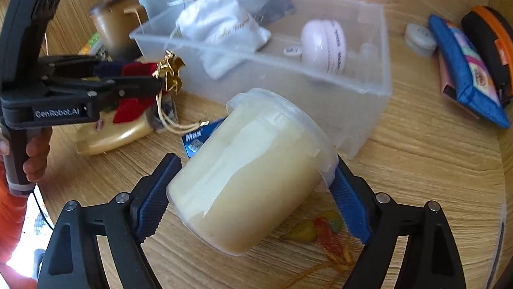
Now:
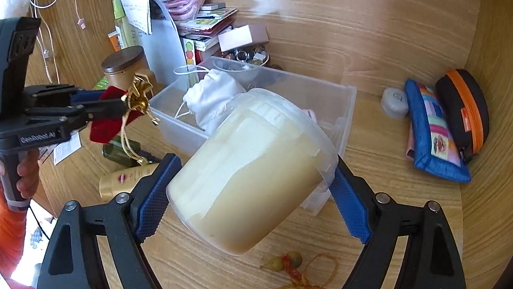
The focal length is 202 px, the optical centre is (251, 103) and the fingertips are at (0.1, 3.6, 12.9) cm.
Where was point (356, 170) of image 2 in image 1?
[392, 103]
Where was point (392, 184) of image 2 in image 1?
[434, 123]
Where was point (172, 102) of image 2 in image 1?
[165, 27]
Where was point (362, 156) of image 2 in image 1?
[395, 88]
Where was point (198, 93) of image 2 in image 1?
[193, 14]
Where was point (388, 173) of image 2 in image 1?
[427, 110]
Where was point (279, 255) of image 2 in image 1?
[309, 218]
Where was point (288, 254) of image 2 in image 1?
[321, 215]
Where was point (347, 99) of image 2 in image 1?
[372, 22]
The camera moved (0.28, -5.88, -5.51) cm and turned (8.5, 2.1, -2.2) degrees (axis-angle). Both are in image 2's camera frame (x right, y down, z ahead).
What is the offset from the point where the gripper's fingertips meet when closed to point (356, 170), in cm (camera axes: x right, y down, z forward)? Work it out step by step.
In image 1: (392, 103)
Lens distortion: too large to triangulate
Depth by eye ≈ 24.0 cm
Right of the camera ≈ 14.5 cm
Down from the camera ≈ 9.2 cm
From the fingertips = (right, down, depth) - fingertips = (14.5, 9.2, 24.0) - (0.1, 3.6, 12.9) = (14.4, 5.6, 11.1) cm
Between the fingers? no
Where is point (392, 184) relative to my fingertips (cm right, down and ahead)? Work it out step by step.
In image 1: (434, 123)
Lens distortion: too large to triangulate
Depth by eye ≈ 21.1 cm
Right of the camera ≈ 19.4 cm
Down from the camera ≈ 11.1 cm
From the fingertips = (right, down, depth) - fingertips = (19.4, 11.1, 21.1) - (0.1, 3.6, 12.9) = (19.3, 7.5, 8.2) cm
Between the fingers? no
